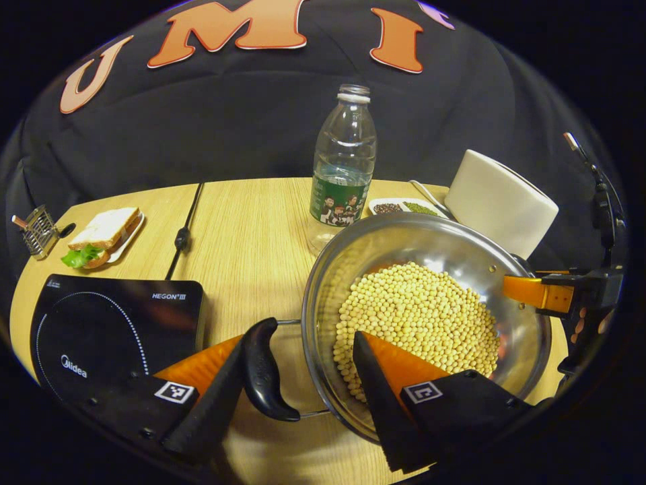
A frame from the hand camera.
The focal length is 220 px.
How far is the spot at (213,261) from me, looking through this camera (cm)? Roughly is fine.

28 centimeters

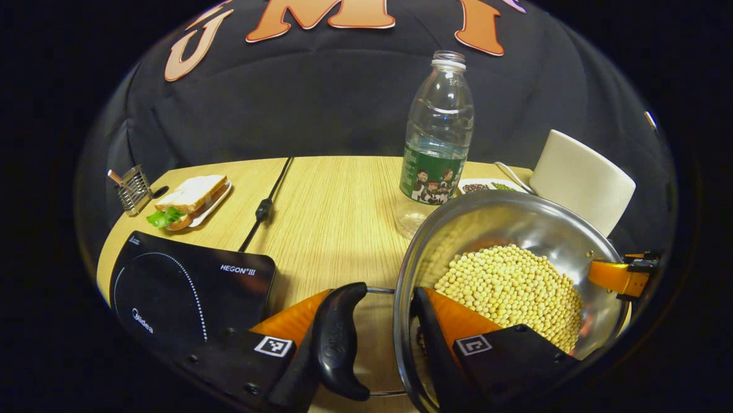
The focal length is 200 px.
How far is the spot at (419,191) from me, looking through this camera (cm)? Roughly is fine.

22 centimeters

